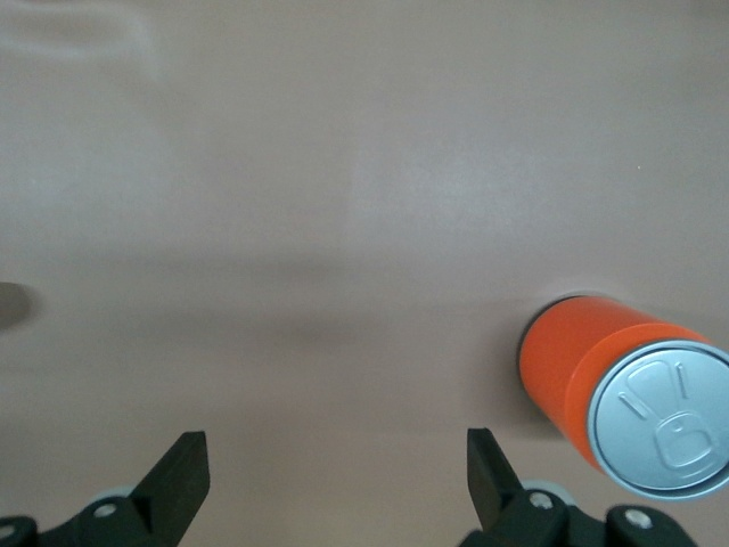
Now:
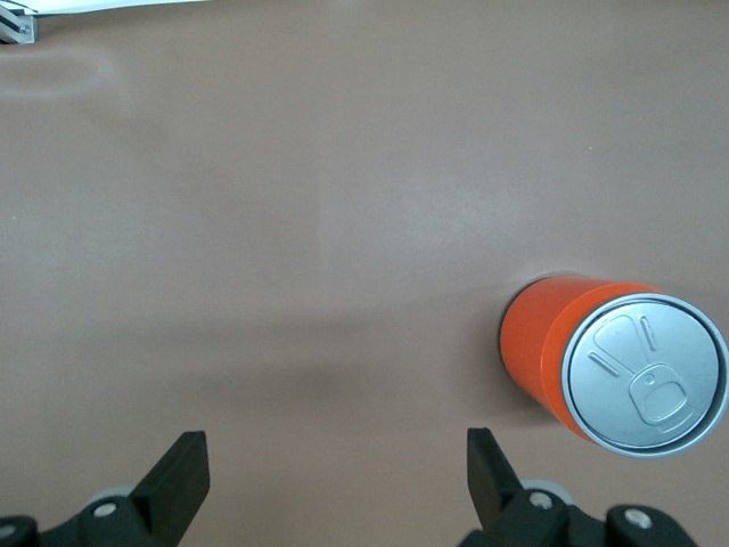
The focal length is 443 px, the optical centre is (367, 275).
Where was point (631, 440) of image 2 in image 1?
[648, 481]
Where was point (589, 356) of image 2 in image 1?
[619, 396]
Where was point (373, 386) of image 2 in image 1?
[386, 386]
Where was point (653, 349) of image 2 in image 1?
[685, 397]
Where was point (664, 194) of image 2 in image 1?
[709, 223]
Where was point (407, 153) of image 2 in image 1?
[447, 153]
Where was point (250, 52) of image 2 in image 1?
[292, 27]
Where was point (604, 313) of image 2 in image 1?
[641, 356]
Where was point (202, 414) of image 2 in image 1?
[213, 396]
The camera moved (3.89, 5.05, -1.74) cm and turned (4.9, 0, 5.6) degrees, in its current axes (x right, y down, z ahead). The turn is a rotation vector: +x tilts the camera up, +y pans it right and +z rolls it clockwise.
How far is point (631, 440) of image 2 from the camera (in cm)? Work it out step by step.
In image 1: (648, 481)
Lens distortion: small
Corrected for the turn = (648, 481) rotated by (-4.9, 0, -5.6) degrees = (681, 499)
Shift in y = 499 - 440 = 59 px
Pixels from centre = 499 - 275 = 224 px
Depth = (focal length * move down - pixels from centre * move ahead) / shift = (443 * 5.05 - 224 * (-1.74)) / 59 = (2237.15 - (-389.76)) / 59 = 2626.91 / 59 = 44.5 cm
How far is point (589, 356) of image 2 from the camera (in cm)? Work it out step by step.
In image 1: (619, 396)
Lens distortion: small
Corrected for the turn = (619, 396) rotated by (-4.9, 0, -5.6) degrees = (638, 412)
Shift in y = 412 - 356 = 56 px
Pixels from centre = 412 - 275 = 137 px
Depth = (focal length * move down - pixels from centre * move ahead) / shift = (443 * 5.05 - 137 * (-1.74)) / 56 = (2237.15 - (-238.38)) / 56 = 2475.53 / 56 = 44.2 cm
